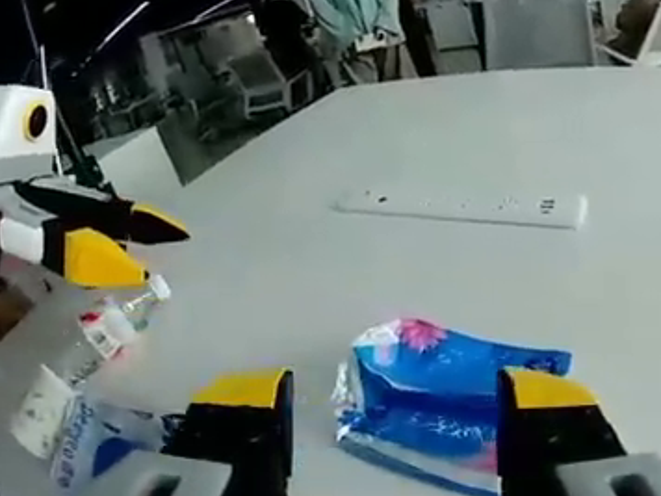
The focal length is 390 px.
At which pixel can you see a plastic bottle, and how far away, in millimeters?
(82, 376), 368 millimeters

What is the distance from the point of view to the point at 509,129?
0.53 m

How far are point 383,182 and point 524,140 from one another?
0.691 ft

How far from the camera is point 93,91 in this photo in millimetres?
4326

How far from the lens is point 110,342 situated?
1.218 feet

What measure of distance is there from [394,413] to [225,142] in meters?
4.10

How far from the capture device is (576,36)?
1080 mm

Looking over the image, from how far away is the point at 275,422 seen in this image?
0.08 meters

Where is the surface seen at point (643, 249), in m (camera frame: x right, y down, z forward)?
(0.263, 0.011, 0.256)

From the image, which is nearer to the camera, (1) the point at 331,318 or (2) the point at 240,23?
(1) the point at 331,318

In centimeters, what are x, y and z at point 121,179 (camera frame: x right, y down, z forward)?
(-109.7, -31.6, 180.7)

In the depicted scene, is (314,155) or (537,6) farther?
(537,6)

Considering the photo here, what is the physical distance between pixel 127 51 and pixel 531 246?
18.970 feet

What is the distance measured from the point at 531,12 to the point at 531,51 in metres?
0.16

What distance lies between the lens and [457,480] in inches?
7.28

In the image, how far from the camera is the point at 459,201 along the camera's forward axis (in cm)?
41.8

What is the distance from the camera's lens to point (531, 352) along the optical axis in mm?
231

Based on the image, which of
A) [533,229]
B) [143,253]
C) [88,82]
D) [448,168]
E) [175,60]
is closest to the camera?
[533,229]
